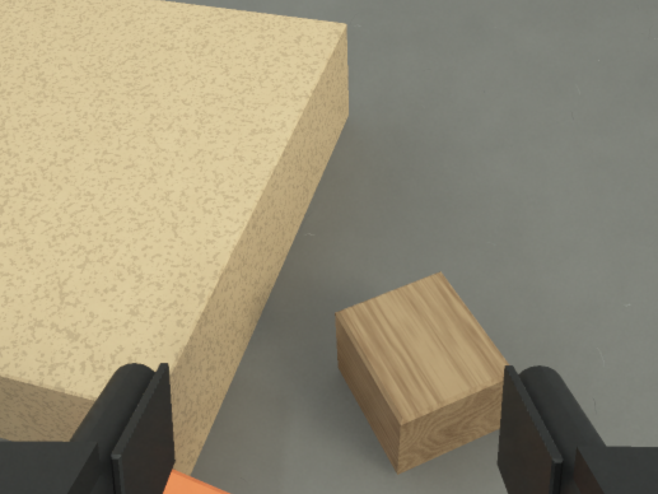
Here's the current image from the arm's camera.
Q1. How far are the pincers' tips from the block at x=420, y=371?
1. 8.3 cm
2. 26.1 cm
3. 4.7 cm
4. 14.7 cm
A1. 1.

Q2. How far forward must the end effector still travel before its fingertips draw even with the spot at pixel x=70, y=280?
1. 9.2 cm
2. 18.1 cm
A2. 1.

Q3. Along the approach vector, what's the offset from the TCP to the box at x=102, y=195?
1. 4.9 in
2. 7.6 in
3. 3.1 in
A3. 1.

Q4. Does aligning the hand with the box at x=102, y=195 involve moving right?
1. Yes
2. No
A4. 2.

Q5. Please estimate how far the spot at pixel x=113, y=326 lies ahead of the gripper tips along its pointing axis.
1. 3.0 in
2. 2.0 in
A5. 1.

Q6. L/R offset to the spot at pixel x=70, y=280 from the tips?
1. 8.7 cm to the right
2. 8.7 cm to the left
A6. 2.

